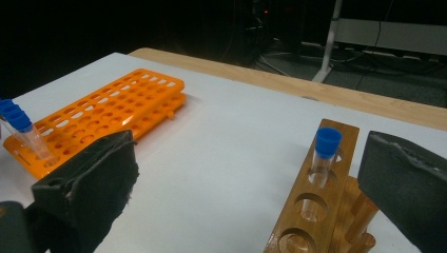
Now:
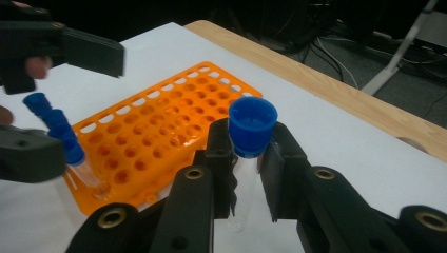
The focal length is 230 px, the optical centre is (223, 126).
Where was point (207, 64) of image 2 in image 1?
[140, 70]
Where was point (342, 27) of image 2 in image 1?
[279, 44]
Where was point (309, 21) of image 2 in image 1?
[249, 43]
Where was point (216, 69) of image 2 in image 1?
[147, 72]
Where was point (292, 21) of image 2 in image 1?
[233, 44]
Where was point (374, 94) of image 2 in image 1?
hidden
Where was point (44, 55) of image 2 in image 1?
moved
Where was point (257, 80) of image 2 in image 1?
[187, 79]
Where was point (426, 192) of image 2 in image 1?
[311, 123]
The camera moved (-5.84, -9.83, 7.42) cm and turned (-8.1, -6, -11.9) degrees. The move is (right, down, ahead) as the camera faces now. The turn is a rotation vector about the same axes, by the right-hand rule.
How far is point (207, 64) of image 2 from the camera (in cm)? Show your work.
In image 1: (140, 70)
Lens distortion: small
Corrected for the turn = (140, 70) rotated by (8.1, 6, 11.9) degrees = (180, 22)
Shift in y = 22 - 64 = -42 px
Pixels from centre = 22 - 126 = -104 px
Depth = (focal length * move down - pixels from centre * move ahead) / shift = (230 * (-9.83) - (-104) * 7.42) / (-42) = (-2260.9 - (-771.68)) / (-42) = -1489.22 / (-42) = 35.5 cm
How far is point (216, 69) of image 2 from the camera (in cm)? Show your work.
In image 1: (147, 72)
Lens distortion: small
Corrected for the turn = (147, 72) rotated by (8.1, 6, 11.9) degrees = (186, 26)
Shift in y = 26 - 69 = -43 px
Pixels from centre = 26 - 126 = -100 px
Depth = (focal length * move down - pixels from centre * move ahead) / shift = (230 * (-9.83) - (-100) * 7.42) / (-43) = (-2260.9 - (-742)) / (-43) = -1518.9 / (-43) = 35.3 cm
